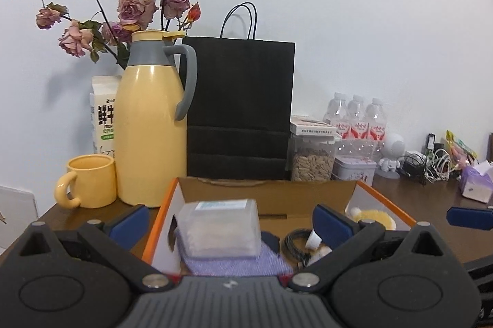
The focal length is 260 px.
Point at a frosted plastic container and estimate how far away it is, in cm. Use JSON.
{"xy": [216, 228], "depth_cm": 26.9}
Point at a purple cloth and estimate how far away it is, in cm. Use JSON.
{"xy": [268, 264], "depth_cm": 26.2}
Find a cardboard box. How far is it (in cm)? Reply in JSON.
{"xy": [285, 204], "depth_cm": 43.2}
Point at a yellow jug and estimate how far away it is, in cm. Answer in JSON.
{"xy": [151, 102], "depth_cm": 40.6}
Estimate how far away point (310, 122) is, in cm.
58.6
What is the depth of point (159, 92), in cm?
41.0
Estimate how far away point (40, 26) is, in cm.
43.0
